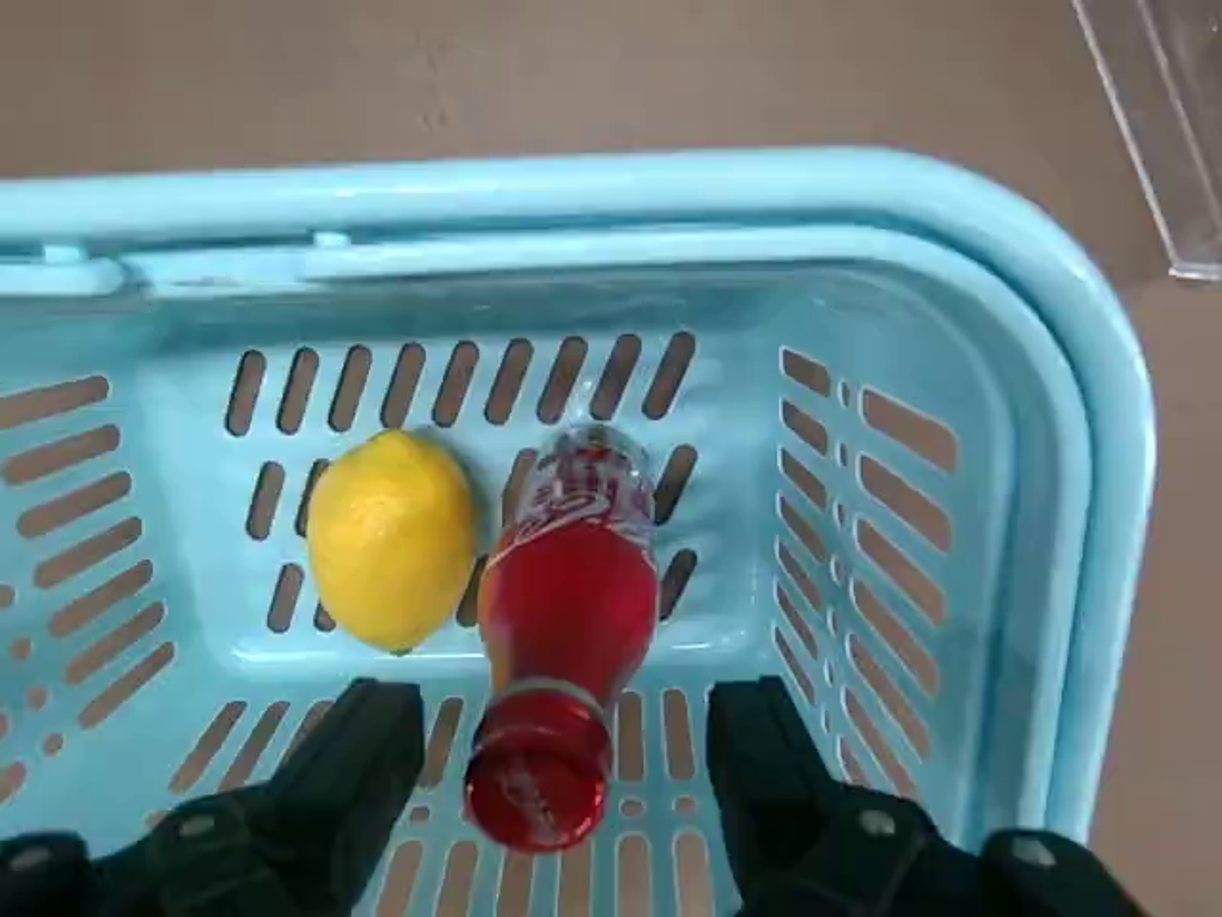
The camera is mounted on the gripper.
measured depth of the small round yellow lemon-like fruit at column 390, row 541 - 26.5 cm
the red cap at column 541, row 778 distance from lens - 13.7 cm
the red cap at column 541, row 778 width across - 2.6 cm
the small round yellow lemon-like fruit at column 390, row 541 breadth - 6.4 cm
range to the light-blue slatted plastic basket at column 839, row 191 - 11.3 cm
